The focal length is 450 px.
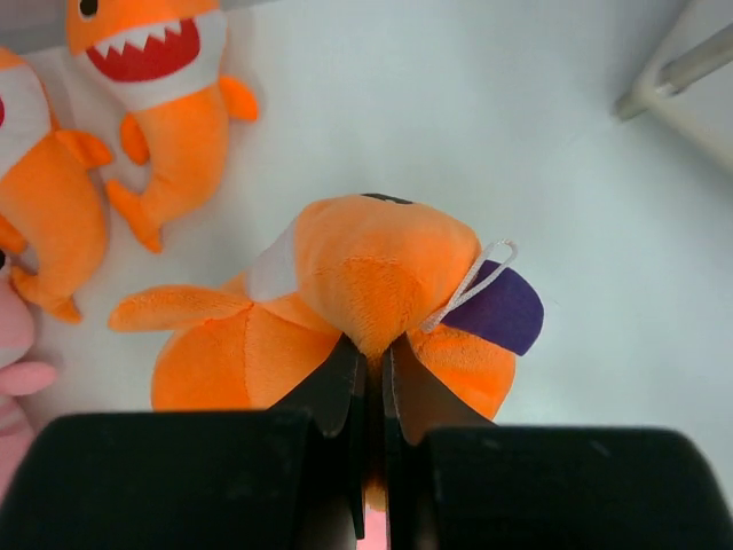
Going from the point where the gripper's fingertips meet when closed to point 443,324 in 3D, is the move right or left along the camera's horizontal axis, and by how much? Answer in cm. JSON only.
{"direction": "right", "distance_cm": 2.3}

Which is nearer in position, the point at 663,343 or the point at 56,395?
the point at 56,395

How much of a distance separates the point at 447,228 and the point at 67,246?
335mm

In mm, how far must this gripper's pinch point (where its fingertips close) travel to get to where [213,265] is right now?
289

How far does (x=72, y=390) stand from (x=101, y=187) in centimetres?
17.8

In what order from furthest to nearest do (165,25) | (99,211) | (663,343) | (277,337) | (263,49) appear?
(663,343) > (263,49) > (99,211) > (165,25) > (277,337)

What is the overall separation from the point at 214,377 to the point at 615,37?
503 mm

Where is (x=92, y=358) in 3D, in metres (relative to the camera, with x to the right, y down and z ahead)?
(-0.244, 0.072, 0.385)

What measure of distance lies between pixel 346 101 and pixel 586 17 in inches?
10.28

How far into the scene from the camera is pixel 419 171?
42.2cm

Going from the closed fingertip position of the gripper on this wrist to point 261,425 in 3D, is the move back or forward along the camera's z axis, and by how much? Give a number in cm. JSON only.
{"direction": "back", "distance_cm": 11.6}

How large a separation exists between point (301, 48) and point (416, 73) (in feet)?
0.360

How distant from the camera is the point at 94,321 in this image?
15.23 inches

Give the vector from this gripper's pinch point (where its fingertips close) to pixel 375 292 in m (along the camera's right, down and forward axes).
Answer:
(0.000, -0.014, -0.025)

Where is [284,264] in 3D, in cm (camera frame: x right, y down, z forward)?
(-3.0, -0.4, 15.3)

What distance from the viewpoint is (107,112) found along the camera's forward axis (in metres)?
0.393

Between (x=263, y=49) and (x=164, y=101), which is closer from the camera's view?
(x=164, y=101)

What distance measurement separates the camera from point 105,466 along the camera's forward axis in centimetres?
3.2

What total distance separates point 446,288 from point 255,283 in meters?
0.070

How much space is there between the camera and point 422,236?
14.0 centimetres

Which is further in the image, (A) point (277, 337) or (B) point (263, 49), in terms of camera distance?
(B) point (263, 49)

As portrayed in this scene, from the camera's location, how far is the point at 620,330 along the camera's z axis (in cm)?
43.8

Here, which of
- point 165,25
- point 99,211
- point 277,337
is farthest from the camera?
point 99,211

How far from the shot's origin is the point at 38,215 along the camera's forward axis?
1.102 ft

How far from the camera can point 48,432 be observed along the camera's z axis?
0.110 ft

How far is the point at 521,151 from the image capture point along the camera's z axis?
43.4 centimetres

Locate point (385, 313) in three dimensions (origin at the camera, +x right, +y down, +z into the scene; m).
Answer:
(0.004, 0.010, 0.123)
